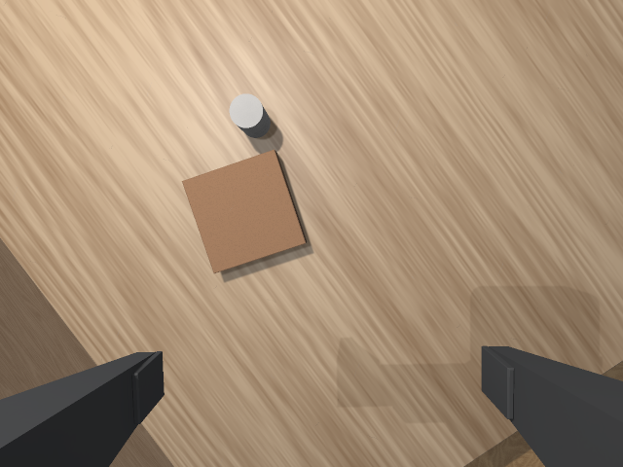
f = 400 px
Taking depth into account, what's the distance between the spot at x=57, y=29 and the box at x=244, y=211? In m, please.
Answer: Around 0.297 meters.
Please report the distance between the lens and the spot at x=57, y=29. In m, please.
Answer: Around 0.445 meters.
How much is the distance from the spot at x=149, y=421 to the cylinder at x=249, y=116? In m, please.
Answer: Around 0.370 meters.
Report the depth value at the spot at x=149, y=421. In m, please.
Answer: Around 0.468 meters.
I'm checking: the cylinder at x=249, y=116 further than 0.7 meters from the camera? Write 1 for yes and 0 for no.
Answer: 0
What's the length of the vector from the spot at x=619, y=181 to the spot at x=217, y=127? In m, please.
Answer: Around 0.447 meters.
Would you say the box at x=244, y=211 sits under 0.78 meters away from the camera? Write 1 for yes and 0 for no.
Answer: 1
how about the spot at x=614, y=156, is it farther than 0.6 meters from the camera
Write 1 for yes and 0 for no.
Answer: 0
